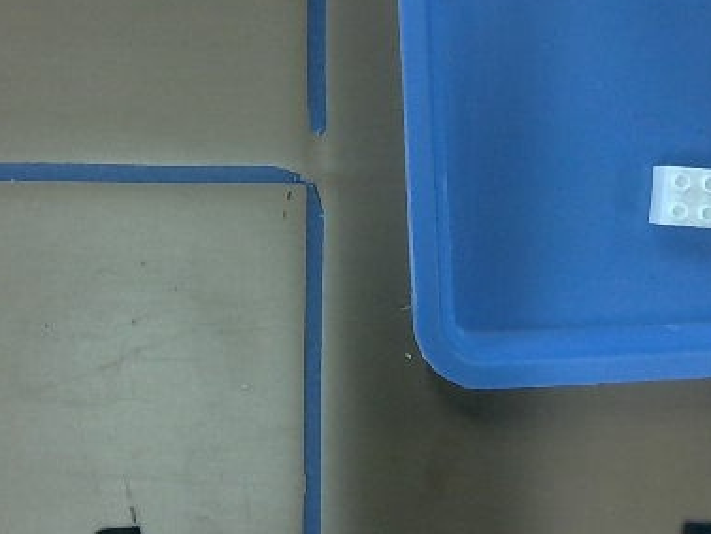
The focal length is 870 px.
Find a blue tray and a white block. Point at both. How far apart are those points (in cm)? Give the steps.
Blue tray: pixel (604, 29), depth ≈ 49.0 cm
White block: pixel (689, 193), depth ≈ 47.6 cm
Offset in the image plane ≈ 10.2 cm
Depth offset = 49.0 − 47.6 = 1.4 cm
Straight-line distance = √(offset in the image plane² + depth offset²) = √(10.2² + 1.4²) = 10.3 cm
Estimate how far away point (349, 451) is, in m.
0.502
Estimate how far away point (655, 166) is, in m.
0.485
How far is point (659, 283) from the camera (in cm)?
49.8
